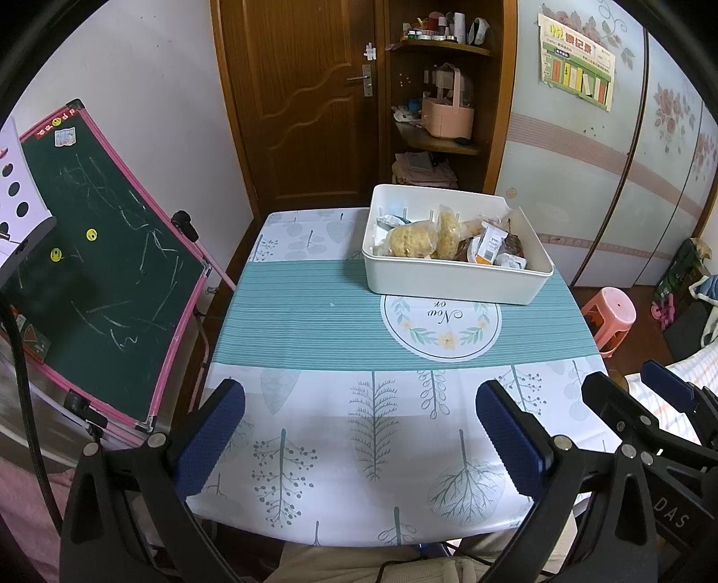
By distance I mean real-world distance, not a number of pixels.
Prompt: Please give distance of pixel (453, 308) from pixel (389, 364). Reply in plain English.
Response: Roughly 0.147 metres in a straight line.

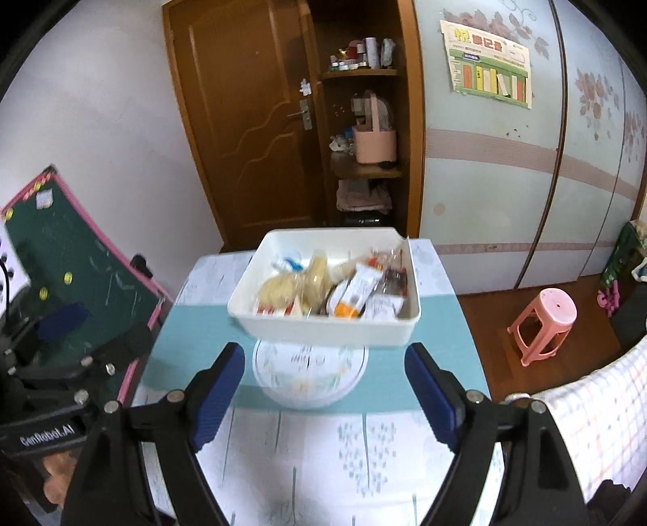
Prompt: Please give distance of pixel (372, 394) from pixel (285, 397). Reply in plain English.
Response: Roughly 0.137 metres in a straight line.

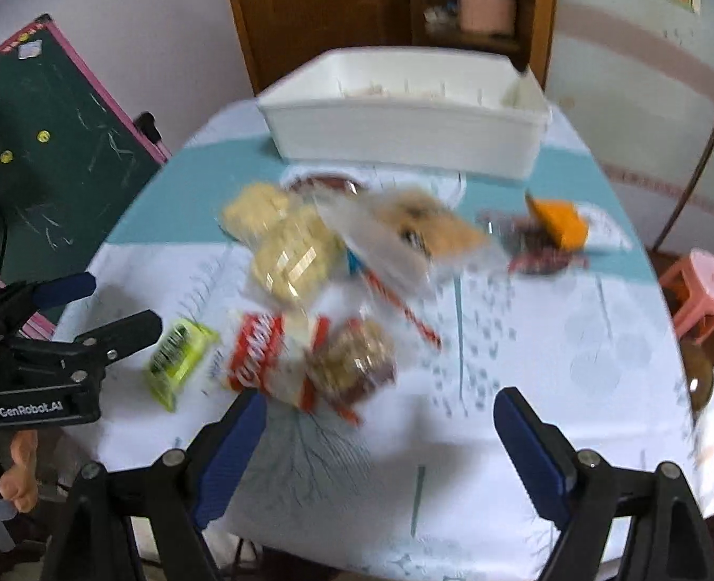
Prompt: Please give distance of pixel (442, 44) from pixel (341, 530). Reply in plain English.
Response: Roughly 1.188 metres in a straight line.

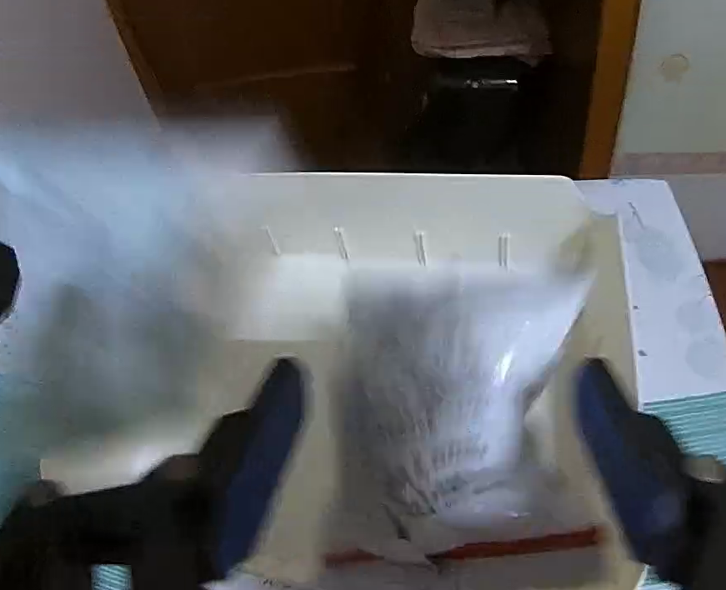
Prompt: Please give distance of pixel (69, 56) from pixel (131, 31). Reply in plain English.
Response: Roughly 0.276 metres in a straight line.

